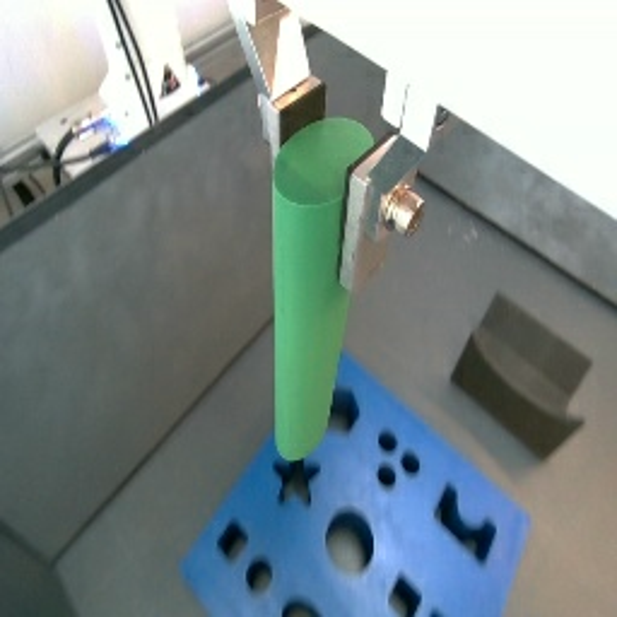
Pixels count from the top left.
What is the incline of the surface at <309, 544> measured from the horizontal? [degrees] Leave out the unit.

1

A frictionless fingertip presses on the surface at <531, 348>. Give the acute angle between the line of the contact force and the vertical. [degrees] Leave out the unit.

51

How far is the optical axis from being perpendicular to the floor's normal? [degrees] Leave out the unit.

53

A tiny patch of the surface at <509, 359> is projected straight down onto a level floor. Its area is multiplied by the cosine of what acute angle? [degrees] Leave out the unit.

1

